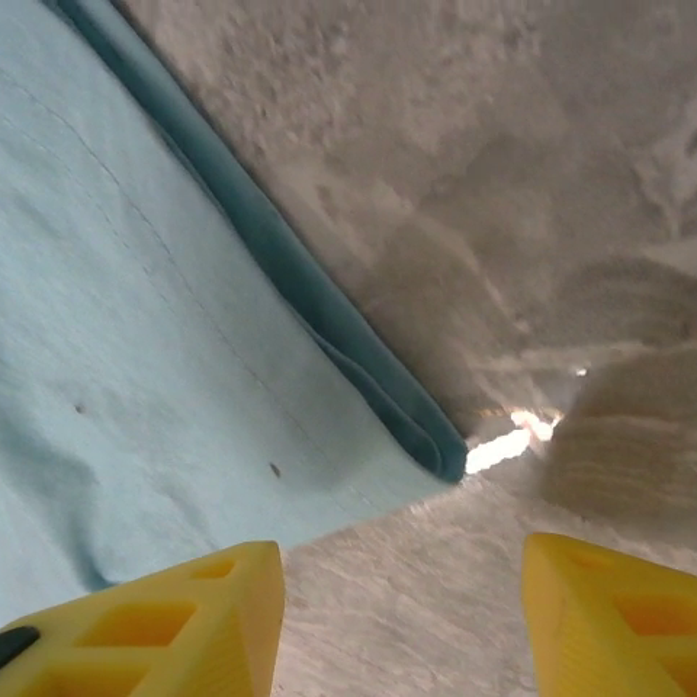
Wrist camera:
From the jaws, how far left or right is the blue cloth @ column 140, row 413? In inches, please.
2.3 left
How far should the end effector advance along its axis to be level with the blue cloth @ column 140, row 413? In inches, please.
1.5
Please tell me how far I should go up or down in the gripper frame to center on the blue cloth @ column 140, row 413. In inches, please.
0.2 up
